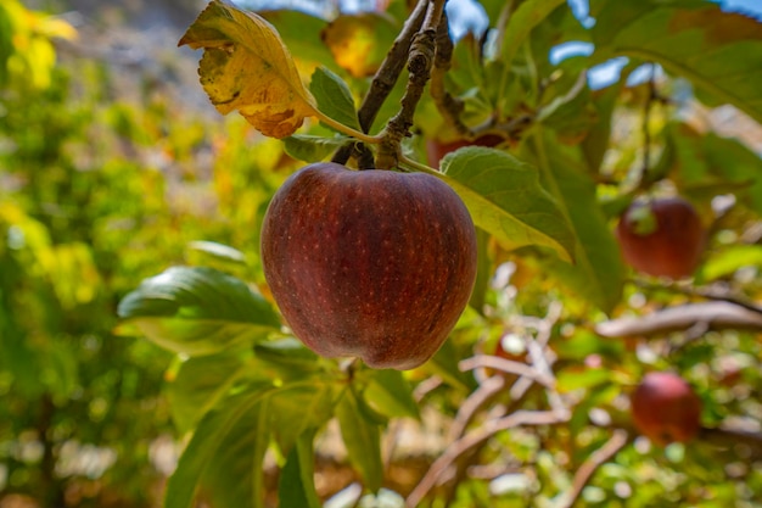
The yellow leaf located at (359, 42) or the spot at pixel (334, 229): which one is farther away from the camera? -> yellow leaf located at (359, 42)
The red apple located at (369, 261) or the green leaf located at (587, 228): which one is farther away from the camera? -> green leaf
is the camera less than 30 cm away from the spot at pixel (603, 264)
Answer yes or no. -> no
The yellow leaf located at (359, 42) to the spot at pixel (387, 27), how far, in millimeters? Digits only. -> 15
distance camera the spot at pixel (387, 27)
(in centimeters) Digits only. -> 39.6
